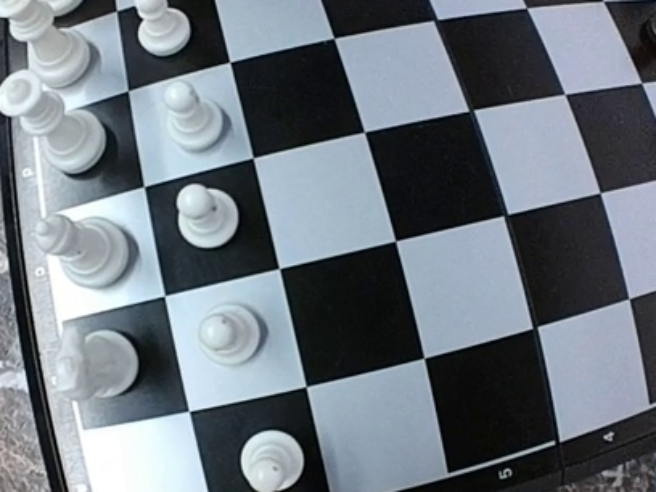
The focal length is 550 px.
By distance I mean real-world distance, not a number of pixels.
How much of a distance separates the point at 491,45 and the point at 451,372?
0.318 feet

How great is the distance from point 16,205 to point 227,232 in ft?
0.22

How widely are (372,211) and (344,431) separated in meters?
0.06

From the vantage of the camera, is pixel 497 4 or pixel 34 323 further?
pixel 497 4

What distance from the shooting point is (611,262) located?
0.481 feet

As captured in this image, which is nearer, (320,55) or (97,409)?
(97,409)

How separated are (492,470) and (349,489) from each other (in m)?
0.04

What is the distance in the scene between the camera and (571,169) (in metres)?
0.15

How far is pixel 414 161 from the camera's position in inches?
5.91

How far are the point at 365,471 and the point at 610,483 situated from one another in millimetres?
85

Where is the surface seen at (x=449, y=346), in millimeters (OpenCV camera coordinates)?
(32, 26, 141)

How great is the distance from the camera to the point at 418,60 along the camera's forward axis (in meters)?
0.16

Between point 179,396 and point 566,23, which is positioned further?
point 566,23

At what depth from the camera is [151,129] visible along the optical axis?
15.1cm

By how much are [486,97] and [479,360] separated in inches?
2.94

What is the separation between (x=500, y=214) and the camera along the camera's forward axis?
0.486 ft

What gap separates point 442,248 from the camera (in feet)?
0.48

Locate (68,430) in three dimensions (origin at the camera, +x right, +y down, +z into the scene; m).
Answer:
(-0.071, 0.051, 0.134)

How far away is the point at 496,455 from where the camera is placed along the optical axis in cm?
13.6

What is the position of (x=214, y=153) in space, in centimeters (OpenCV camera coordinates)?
(-3.1, -2.6, 15.0)

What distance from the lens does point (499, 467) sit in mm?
136
